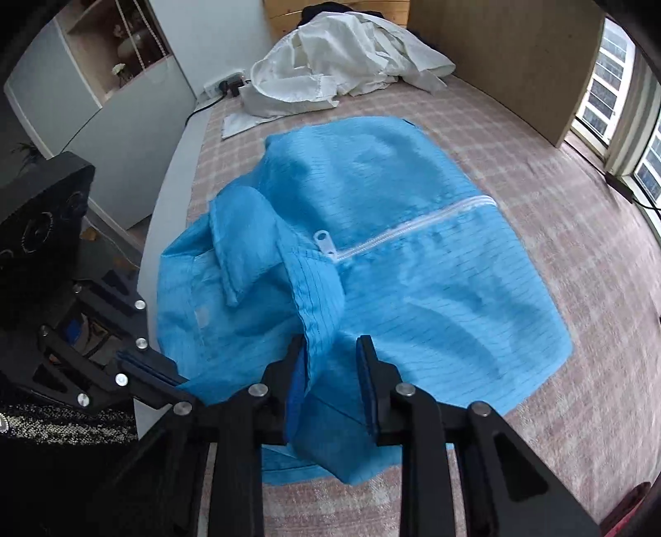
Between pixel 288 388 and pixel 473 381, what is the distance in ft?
0.373

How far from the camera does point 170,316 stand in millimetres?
169

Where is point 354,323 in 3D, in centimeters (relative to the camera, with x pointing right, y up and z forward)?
(1.4, -2.8, 14.8)

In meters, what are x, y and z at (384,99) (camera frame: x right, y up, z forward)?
(0.096, 0.311, 0.368)

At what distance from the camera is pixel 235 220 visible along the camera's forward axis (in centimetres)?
18.9

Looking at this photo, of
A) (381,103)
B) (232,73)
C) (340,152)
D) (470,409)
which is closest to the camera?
(470,409)

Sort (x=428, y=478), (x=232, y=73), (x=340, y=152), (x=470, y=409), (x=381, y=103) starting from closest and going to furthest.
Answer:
(x=428, y=478) < (x=470, y=409) < (x=340, y=152) < (x=381, y=103) < (x=232, y=73)

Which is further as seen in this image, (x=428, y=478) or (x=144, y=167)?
(x=144, y=167)

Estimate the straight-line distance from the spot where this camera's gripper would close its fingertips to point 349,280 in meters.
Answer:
0.048

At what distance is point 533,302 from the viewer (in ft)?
0.462

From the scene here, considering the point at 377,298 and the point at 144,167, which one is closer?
the point at 377,298

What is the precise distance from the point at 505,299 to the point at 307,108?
41.4 centimetres

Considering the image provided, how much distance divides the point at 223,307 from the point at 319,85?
0.399 m

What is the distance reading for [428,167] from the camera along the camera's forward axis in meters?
0.194

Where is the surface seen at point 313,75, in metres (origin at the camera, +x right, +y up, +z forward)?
(-0.030, 0.346, 0.343)

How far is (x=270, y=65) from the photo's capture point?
0.334m

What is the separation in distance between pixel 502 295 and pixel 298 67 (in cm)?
46.8

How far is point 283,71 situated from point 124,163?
71.3 centimetres

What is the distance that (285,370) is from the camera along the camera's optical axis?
8.7cm

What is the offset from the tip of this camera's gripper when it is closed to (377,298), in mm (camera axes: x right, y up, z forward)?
(28, 23, 26)

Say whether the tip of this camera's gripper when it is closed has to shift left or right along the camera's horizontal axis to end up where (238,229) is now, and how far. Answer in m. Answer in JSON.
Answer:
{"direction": "left", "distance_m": 0.071}

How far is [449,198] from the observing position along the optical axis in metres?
0.177

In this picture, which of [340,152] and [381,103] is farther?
[381,103]

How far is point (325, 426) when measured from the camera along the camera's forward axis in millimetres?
113

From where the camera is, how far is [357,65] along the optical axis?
0.328 metres

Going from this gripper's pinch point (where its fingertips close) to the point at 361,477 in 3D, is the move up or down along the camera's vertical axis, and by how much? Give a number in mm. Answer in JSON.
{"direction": "down", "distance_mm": 62}

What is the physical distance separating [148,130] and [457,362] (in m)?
0.970
